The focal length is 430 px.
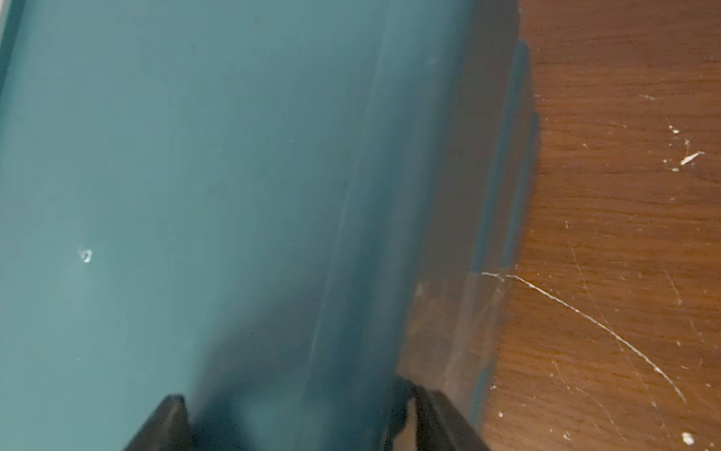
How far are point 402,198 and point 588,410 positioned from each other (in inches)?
9.62

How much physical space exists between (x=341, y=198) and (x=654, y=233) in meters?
0.245

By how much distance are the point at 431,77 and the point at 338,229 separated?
3.2 cm

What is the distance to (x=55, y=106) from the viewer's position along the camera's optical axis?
0.128m

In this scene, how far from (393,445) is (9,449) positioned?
0.379 ft

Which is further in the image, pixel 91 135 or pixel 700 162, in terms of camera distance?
pixel 700 162

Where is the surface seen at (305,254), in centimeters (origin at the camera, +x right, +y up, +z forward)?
(-1.2, -0.5, 8.8)

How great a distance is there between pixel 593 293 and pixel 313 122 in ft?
0.787

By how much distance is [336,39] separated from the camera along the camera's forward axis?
0.089m

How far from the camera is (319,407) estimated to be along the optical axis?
0.076 m

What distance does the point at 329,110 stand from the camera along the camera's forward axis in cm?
8.9

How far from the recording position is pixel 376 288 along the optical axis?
0.077 m

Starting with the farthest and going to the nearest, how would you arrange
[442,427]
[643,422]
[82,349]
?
[643,422], [82,349], [442,427]

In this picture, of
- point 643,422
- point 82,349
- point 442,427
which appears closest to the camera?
point 442,427

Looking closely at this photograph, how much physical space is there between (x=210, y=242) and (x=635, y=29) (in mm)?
297

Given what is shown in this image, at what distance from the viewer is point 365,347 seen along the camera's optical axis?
76 millimetres

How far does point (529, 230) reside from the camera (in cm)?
28.7

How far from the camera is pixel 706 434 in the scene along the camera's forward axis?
0.256 m

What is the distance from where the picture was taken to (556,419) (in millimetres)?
275

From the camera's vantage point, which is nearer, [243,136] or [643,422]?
[243,136]

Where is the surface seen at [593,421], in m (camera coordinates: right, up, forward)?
(0.121, -0.096, 0.271)

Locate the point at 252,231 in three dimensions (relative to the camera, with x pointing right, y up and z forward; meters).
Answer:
(-0.024, -0.001, 0.093)
